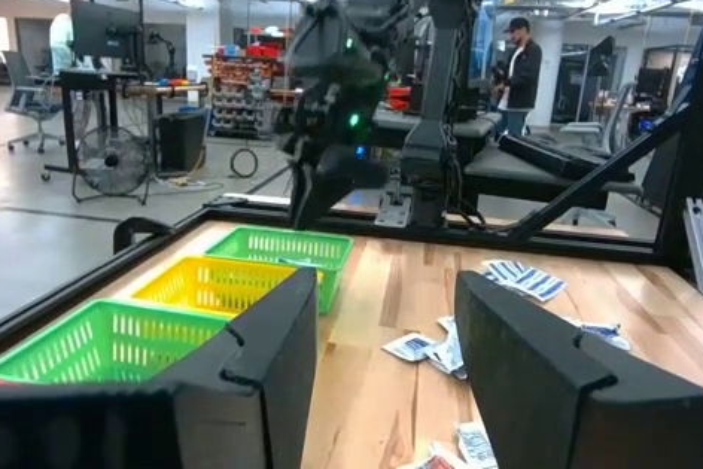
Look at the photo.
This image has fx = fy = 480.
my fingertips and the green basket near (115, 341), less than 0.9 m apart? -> Yes
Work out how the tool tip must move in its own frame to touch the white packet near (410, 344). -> Right 0.049 m, then down 0.229 m, then forward 0.287 m
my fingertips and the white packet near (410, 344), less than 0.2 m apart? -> No
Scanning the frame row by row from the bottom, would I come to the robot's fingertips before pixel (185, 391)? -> No
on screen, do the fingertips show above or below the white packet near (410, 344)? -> Above
